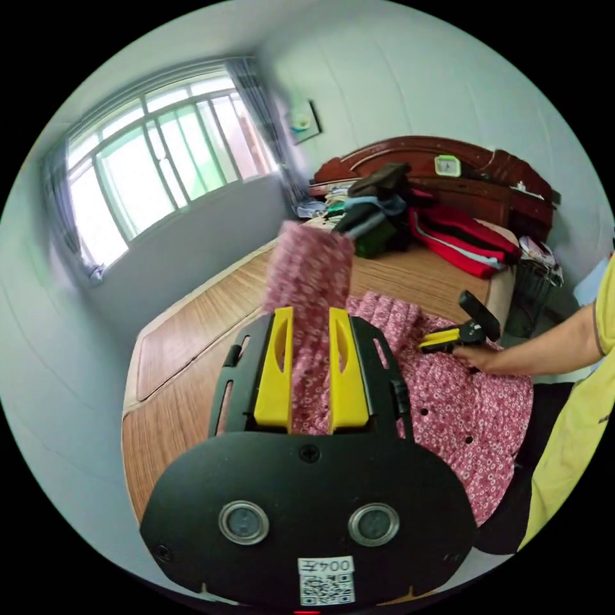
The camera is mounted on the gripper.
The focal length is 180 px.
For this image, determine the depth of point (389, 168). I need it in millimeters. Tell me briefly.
Point (389, 168) appears at a camera distance of 813 mm.
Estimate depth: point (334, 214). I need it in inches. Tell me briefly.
From where the picture was taken, point (334, 214) is about 53.7 in away.
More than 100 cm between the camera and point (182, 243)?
yes
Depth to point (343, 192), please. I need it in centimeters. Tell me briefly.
Point (343, 192) sits 116.3 cm from the camera.
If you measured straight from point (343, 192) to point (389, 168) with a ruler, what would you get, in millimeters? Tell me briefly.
From point (343, 192) to point (389, 168) it is 418 mm.
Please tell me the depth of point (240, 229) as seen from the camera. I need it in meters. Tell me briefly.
Measured from the camera, point (240, 229) is 2.034 m away.
